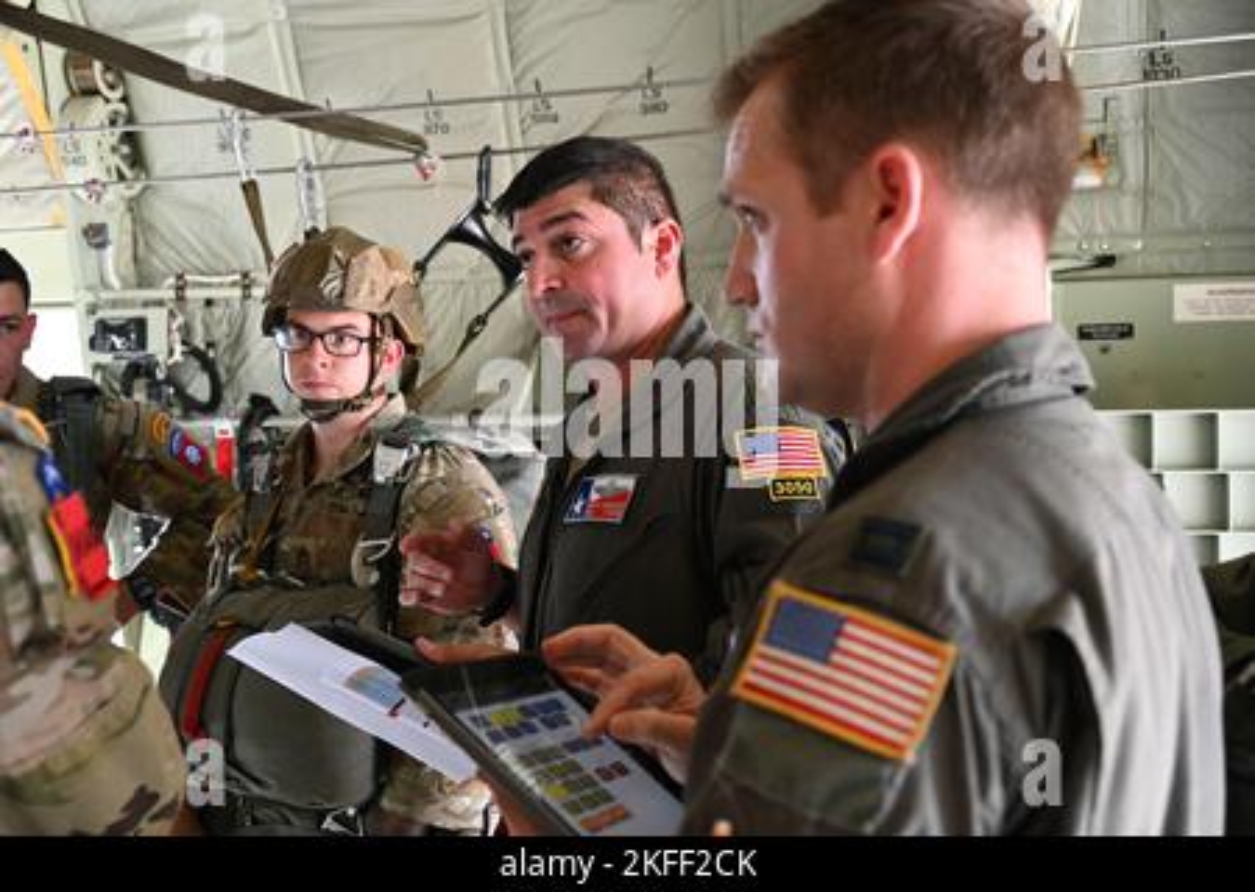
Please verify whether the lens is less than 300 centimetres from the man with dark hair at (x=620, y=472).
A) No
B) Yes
B)
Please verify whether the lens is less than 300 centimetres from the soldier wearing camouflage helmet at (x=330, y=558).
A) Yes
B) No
A)
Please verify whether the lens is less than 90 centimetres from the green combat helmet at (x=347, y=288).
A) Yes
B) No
B)
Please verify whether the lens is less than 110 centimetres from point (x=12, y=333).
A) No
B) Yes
A)
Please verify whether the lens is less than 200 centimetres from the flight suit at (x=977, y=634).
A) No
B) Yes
B)
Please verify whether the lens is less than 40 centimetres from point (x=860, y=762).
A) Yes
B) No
B)
